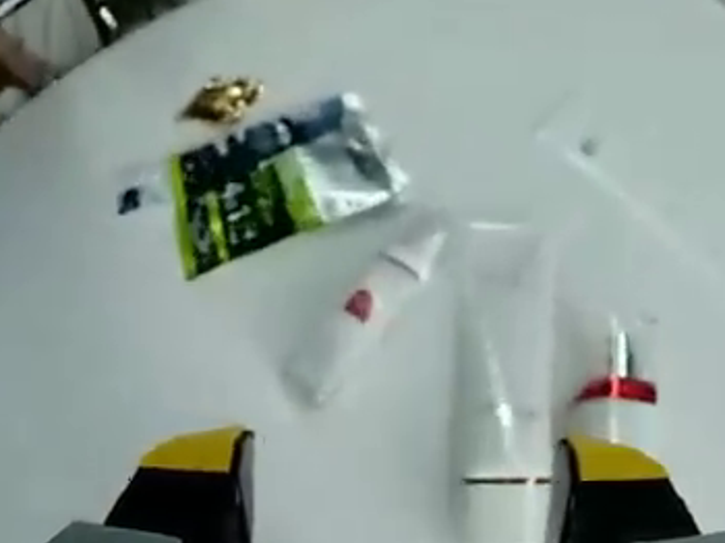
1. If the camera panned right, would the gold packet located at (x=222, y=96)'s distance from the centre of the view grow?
Yes
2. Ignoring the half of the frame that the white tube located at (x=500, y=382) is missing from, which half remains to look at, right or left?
Right
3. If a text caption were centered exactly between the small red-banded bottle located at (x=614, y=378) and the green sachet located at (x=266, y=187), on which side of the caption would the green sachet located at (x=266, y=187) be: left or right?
Left
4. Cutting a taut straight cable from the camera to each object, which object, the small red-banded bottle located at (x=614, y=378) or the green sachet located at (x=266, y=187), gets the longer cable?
The green sachet
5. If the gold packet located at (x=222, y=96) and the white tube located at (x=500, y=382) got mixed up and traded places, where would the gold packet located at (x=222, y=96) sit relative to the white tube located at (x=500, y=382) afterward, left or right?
Right
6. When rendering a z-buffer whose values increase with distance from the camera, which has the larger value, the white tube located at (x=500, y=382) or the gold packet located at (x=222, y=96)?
The gold packet
